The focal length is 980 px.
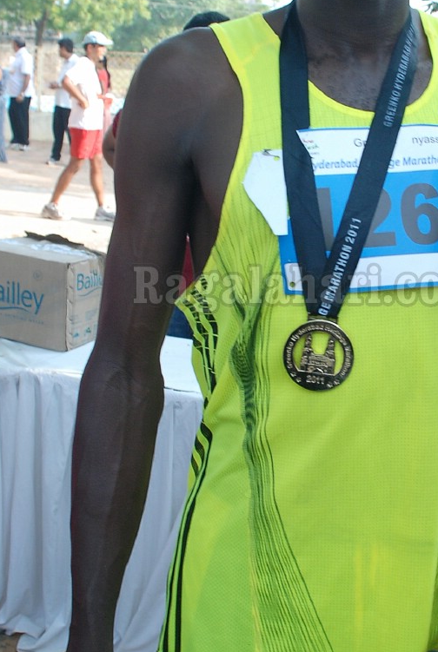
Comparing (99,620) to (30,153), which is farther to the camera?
(30,153)

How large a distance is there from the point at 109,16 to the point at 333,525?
4682cm

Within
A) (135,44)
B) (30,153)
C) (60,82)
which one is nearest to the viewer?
(60,82)

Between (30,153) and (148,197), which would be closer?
(148,197)

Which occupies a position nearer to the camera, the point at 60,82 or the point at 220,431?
the point at 220,431

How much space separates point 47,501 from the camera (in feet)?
12.6

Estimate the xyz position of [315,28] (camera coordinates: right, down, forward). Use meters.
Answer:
(0.14, -0.43, 1.40)

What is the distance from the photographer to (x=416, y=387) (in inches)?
49.8

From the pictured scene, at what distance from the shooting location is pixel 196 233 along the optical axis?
4.54 ft

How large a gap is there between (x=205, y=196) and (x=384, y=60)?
0.35 metres

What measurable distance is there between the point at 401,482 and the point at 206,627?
13.2 inches

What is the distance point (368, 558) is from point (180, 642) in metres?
0.29

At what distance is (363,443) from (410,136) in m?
0.42

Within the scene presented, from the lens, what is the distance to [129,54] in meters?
46.6

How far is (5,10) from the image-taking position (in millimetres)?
43921

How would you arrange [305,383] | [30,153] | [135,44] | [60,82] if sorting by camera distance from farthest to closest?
1. [135,44]
2. [30,153]
3. [60,82]
4. [305,383]

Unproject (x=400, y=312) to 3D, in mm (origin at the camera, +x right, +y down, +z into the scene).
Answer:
(236, -17, 1260)

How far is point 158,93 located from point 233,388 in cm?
41

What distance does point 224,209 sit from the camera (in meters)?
1.28

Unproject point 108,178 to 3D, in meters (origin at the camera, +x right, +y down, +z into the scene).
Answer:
(-2.09, -2.82, 18.81)

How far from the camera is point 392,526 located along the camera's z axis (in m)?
1.29

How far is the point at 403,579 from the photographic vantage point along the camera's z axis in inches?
51.3

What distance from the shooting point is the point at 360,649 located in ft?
4.31
